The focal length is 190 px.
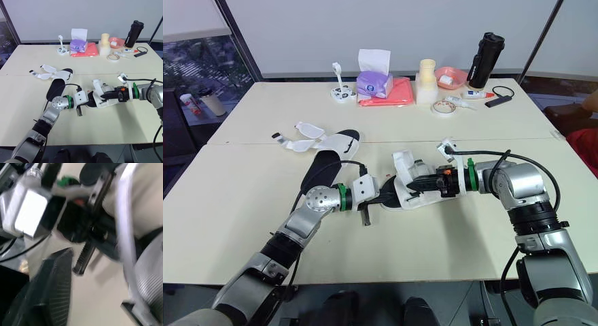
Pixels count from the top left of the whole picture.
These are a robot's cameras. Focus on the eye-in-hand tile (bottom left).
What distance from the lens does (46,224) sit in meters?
0.167

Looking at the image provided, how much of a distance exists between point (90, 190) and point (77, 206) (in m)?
0.034

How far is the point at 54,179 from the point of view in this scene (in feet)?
0.523

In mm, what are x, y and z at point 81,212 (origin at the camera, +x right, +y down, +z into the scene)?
(0, -30, 184)

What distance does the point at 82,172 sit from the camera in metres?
0.326

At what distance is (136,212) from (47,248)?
18.5 cm

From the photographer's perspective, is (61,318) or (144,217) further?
(144,217)

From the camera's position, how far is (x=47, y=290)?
0.070m

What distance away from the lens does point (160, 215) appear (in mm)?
212

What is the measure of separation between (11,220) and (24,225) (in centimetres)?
1.0

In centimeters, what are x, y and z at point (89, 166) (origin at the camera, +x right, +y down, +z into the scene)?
(1.4, -13.1, 31.6)

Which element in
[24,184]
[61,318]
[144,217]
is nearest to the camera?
[61,318]

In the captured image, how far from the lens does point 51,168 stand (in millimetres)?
155

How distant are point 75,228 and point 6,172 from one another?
113.6 centimetres

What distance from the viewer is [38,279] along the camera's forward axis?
0.075 m

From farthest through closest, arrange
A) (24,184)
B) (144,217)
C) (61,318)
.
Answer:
(144,217) → (24,184) → (61,318)

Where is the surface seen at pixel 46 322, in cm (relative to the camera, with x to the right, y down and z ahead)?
(-1.2, 2.7, 7.0)

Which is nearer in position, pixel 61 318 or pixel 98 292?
pixel 61 318

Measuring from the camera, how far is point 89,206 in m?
0.185

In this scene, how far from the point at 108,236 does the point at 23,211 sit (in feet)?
0.271

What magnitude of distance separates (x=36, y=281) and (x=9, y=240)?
252mm

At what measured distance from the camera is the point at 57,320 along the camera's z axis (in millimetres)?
74

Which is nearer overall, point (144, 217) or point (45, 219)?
point (45, 219)
